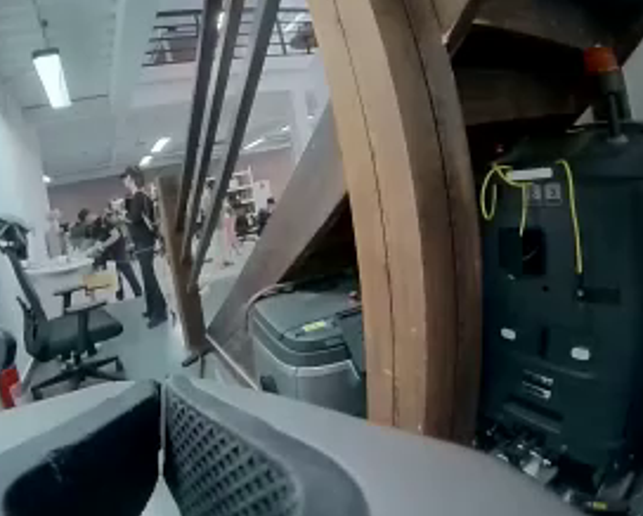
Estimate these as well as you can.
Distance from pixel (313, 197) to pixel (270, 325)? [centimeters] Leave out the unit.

40.6

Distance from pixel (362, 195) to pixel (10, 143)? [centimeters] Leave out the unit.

320.2

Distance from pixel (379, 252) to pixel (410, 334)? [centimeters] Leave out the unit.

14.7

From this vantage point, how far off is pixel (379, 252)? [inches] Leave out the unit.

26.1

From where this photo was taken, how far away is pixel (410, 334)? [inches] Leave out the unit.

25.4

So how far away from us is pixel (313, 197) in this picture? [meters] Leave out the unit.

1.078

